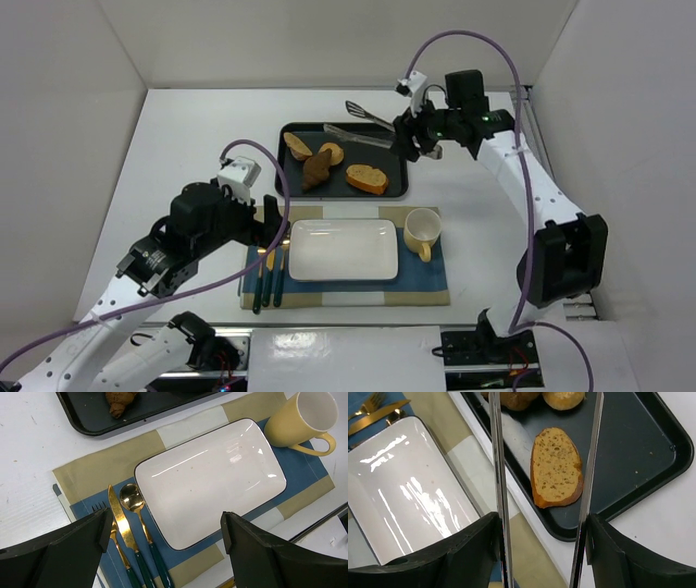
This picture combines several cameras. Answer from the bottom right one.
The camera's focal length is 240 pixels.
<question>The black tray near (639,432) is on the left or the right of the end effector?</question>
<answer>Easy: right.</answer>
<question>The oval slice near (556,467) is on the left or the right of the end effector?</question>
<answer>Easy: right.</answer>
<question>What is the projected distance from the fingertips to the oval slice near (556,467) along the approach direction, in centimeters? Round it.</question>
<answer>16 cm along the approach axis.</answer>
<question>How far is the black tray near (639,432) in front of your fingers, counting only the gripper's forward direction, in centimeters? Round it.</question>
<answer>Roughly 22 cm ahead of the tips.</answer>
